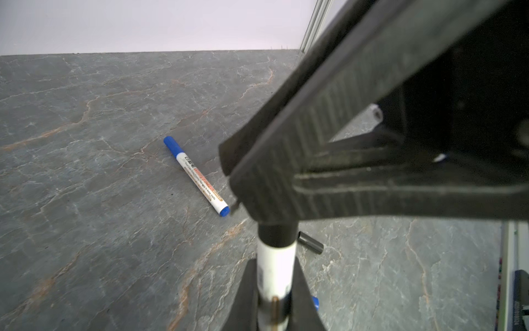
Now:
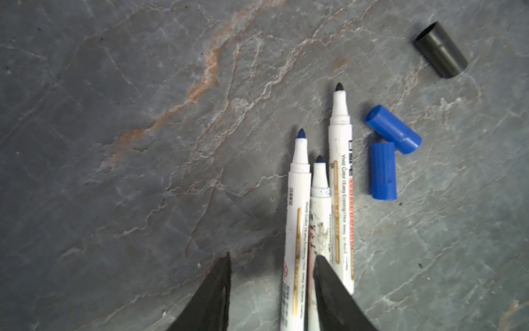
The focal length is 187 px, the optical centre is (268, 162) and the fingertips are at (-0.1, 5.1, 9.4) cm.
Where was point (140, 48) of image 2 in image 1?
[135, 305]
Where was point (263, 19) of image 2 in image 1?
[213, 258]
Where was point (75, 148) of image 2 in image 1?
out of view
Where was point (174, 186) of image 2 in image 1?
out of view
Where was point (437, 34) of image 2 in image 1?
[303, 237]
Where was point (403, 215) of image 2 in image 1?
out of view
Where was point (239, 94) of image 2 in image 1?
[203, 313]
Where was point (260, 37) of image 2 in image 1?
[213, 269]
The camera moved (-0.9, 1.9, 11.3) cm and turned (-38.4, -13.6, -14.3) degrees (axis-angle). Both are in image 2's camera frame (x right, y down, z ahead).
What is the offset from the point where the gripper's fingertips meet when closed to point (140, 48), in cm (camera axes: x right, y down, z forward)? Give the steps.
Same point in image 1: (135, 305)
Lens distortion: small, but non-square pixels can throw off triangulation
Depth ≈ 10.5 cm
Right of the camera ≈ -7.2 cm
Down from the camera ≈ -6.1 cm
From the fingertips = (right, down, depth) − fingertips = (-7.2, -6.1, 10.5) − (-0.1, 5.1, 9.4) = (-7.1, -11.2, 1.1) cm
Between the fingers? no
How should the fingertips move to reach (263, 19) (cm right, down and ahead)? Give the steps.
Same point in image 1: (213, 258)
Lens distortion: small, but non-square pixels can throw off triangulation
Depth ≈ 11.4 cm
Right of the camera ≈ -0.3 cm
Down from the camera ≈ -8.2 cm
From the fingertips = (right, down, depth) − fingertips = (-0.3, -8.2, 11.4) − (-0.1, 5.1, 9.4) = (-0.2, -13.3, 2.0) cm
Between the fingers? no
